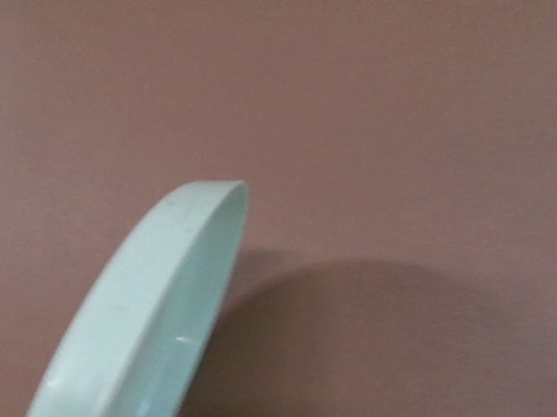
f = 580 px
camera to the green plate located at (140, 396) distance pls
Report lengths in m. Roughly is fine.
It's roughly 0.27 metres from the lens.

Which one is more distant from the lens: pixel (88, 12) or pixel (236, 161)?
Looks like pixel (88, 12).

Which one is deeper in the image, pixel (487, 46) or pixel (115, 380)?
It would be pixel (487, 46).

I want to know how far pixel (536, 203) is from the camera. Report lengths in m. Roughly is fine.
Depth: 0.26 metres.

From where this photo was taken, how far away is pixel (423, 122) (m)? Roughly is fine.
Its depth is about 0.29 metres.

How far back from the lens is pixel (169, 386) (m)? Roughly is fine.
About 0.28 metres from the camera.

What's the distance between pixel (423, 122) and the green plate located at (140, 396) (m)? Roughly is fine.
I get 0.19 metres.

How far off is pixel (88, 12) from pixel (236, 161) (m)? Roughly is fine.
Roughly 0.18 metres in a straight line.

